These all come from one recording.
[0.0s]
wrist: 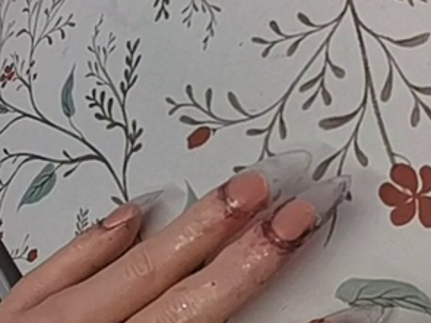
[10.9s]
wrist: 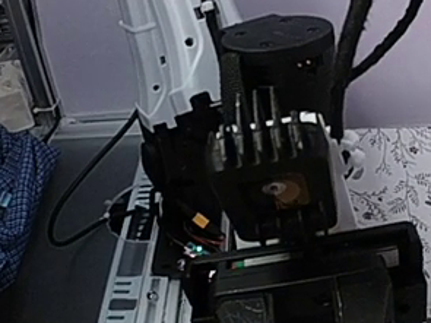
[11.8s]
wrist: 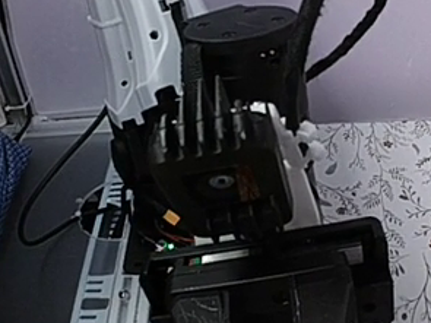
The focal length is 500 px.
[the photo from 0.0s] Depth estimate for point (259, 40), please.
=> 17.0cm
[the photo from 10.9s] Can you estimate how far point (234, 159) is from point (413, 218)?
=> 46.7cm
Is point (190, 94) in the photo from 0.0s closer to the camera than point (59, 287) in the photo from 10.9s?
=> Yes
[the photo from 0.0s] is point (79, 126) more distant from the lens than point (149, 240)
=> Yes
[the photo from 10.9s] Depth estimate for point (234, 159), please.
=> 13.6cm
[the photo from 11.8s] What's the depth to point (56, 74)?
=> 71.7cm
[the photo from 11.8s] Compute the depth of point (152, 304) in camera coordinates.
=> 20.1cm
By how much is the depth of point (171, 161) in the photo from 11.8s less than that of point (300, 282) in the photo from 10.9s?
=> 5.1cm
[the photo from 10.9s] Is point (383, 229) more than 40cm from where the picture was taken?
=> No
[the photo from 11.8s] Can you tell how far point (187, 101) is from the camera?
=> 13.6cm
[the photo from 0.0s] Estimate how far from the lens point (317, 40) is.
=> 15.6cm
